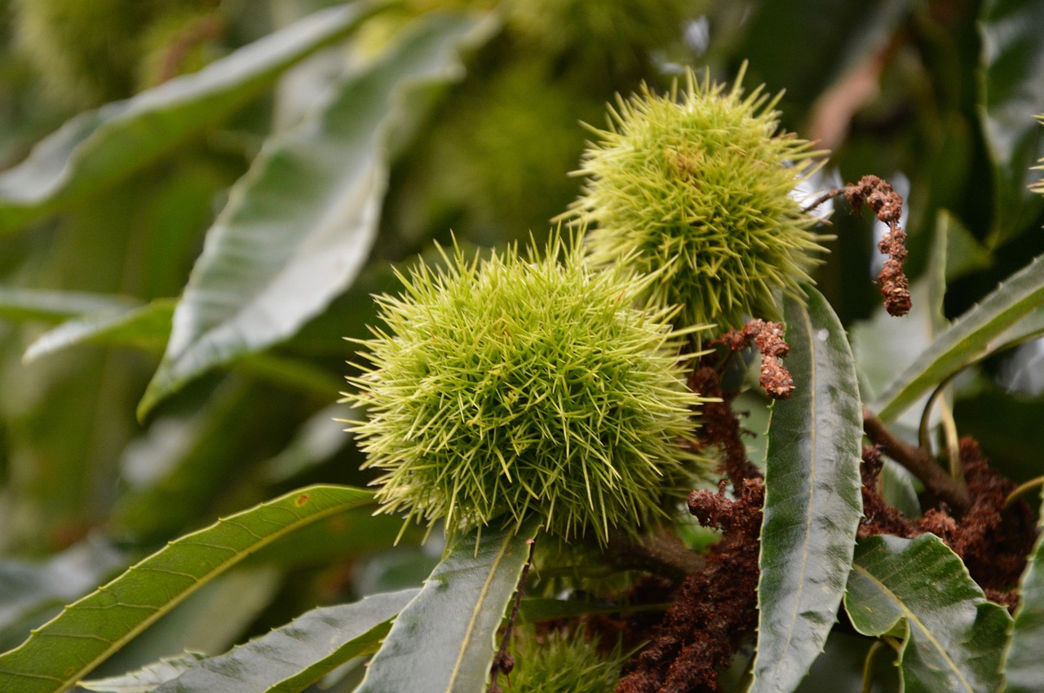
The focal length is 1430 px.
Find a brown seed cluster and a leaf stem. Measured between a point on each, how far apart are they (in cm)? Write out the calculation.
Brown seed cluster: at (891, 239), depth ≈ 24.2 cm
Leaf stem: at (917, 464), depth ≈ 26.1 cm
Difference across the image ≈ 4.1 cm
Depth difference = 26.1 − 24.2 = 1.9 cm
Distance = √(difference across the image² + depth difference²) = √(4.1² + 1.9²) = 4.5 cm
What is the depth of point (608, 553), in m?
0.253
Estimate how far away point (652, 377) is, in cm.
24.8
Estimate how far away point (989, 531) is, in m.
0.257
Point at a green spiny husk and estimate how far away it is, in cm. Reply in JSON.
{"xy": [525, 397], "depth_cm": 24.1}
